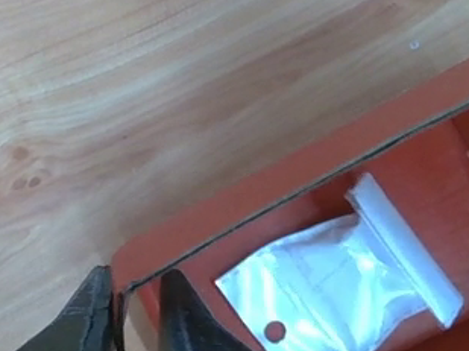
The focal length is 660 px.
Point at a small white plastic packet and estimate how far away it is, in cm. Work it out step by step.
Pixel: (330, 287)
Edges: (298, 232), (378, 346)
Span in the image = √((378 − 298)² + (346 − 232)²) = 139 px
True span ≈ 4.6 cm
Distance from the camera = focal length × true span / span in the image = 660 × 4.6 / 139 = 21.8 cm
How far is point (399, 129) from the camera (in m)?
0.138
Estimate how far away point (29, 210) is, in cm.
23.2
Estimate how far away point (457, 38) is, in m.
0.232
